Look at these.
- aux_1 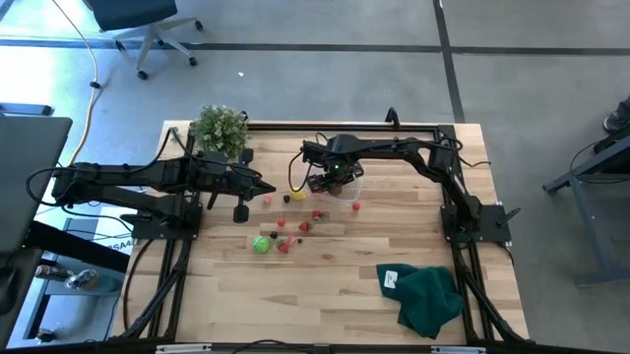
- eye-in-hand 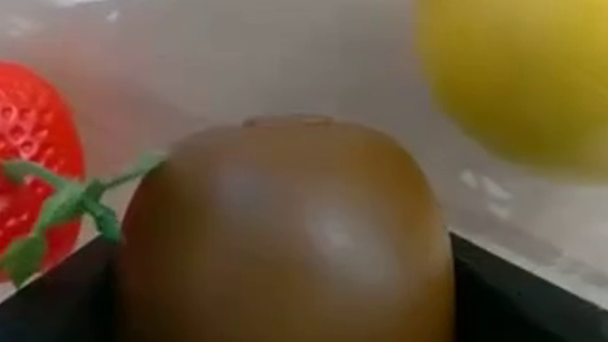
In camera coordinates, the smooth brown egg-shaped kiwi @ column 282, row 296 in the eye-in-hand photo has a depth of 8 centimeters.
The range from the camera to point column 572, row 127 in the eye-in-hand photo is 9 centimeters.
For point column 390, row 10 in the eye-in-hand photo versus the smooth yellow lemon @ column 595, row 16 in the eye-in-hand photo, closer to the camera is the smooth yellow lemon @ column 595, row 16 in the eye-in-hand photo.
